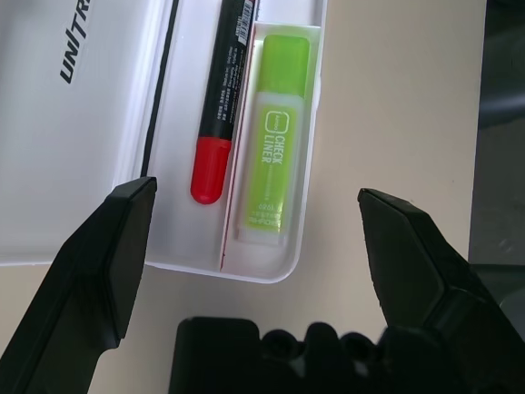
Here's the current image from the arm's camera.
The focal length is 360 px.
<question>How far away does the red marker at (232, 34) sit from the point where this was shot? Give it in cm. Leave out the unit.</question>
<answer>18.9</answer>
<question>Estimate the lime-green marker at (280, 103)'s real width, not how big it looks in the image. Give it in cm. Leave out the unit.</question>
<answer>2.4</answer>
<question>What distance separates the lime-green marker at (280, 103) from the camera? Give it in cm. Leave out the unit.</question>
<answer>18.3</answer>
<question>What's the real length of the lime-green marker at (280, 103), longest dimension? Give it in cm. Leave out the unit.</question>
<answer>10.9</answer>
